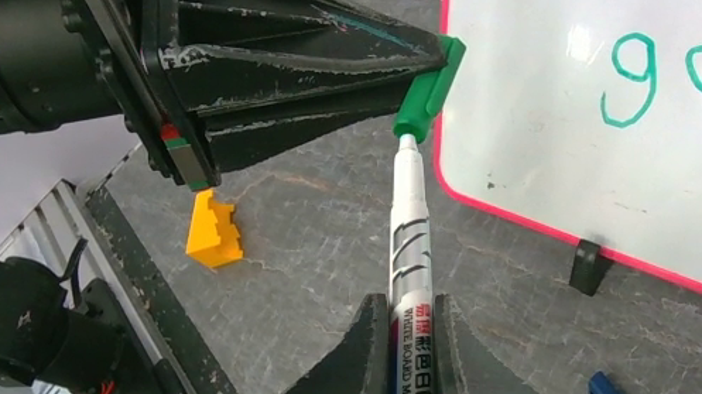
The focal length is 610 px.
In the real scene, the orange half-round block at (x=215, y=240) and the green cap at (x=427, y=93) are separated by 38.3 centimetres, point to point.
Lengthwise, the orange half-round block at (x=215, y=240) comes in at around 6.2 centimetres.
